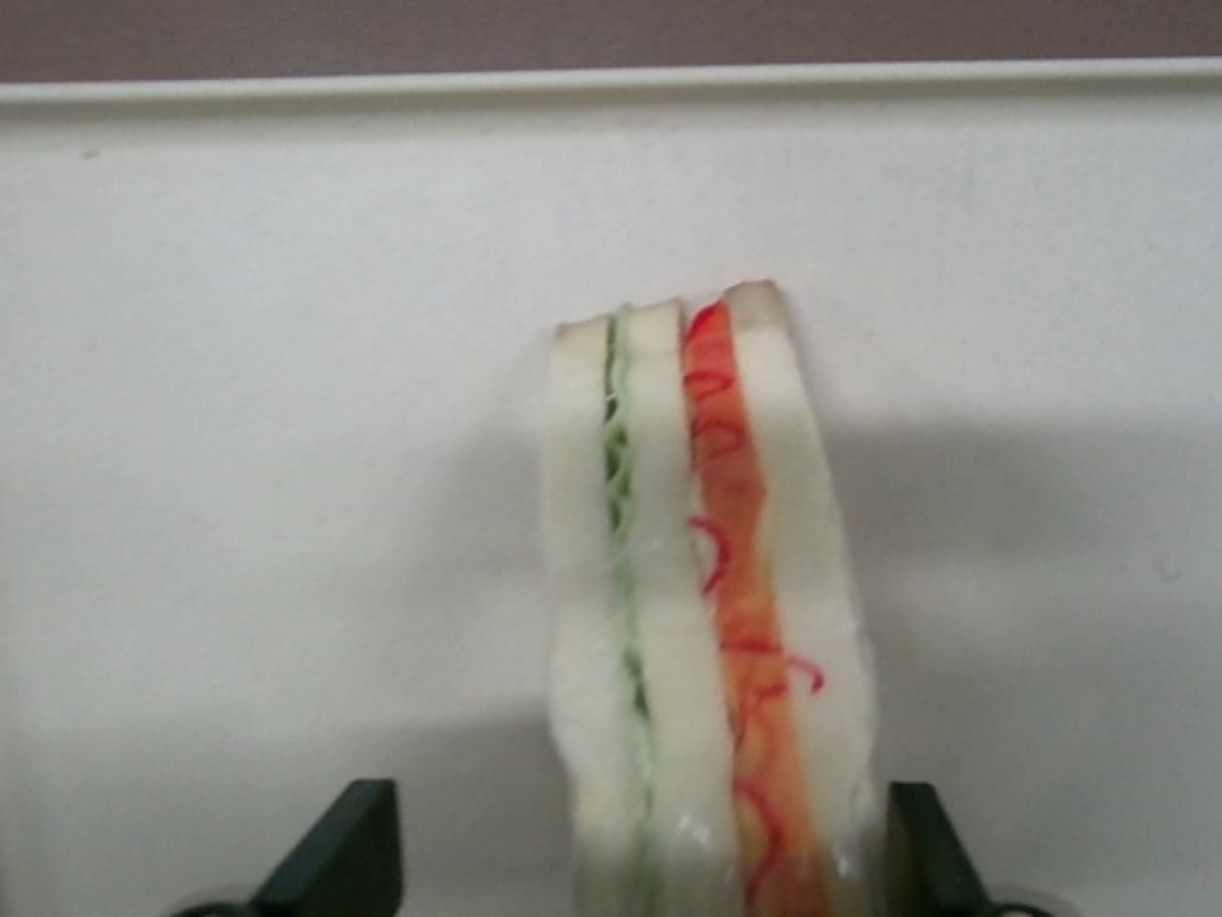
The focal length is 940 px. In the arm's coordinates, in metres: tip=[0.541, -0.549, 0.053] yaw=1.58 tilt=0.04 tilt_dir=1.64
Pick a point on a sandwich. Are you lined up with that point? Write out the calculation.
Sandwich: at (706, 709)
Going straight down, the gripper lands at: (649, 803)
Offset right in the picture ≈ 0.009 m
Offset up in the picture ≈ 0.027 m
Picture right, in the arm's axes = (cos(yaw), sin(yaw)) = (cos(1.58), sin(1.58)) = (-0.009, 1.000)
Picture up, in the arm's axes = (-sin(yaw), cos(yaw)) = (-1.000, -0.009)
Move = offset right · picture right + offset up · picture up = 0.009 · (-0.009, 1.000) + 0.027 · (-1.000, -0.009) = (-0.027, 0.009) m
New position = tip + move = (0.541, -0.549) + (-0.027, 0.009) = (0.514, -0.540) m
Length of the move = √((-0.027)² + 0.009²) = 0.028 m
Lined up (within 0.02 m)? 0.028 ≥ 0.02, so no
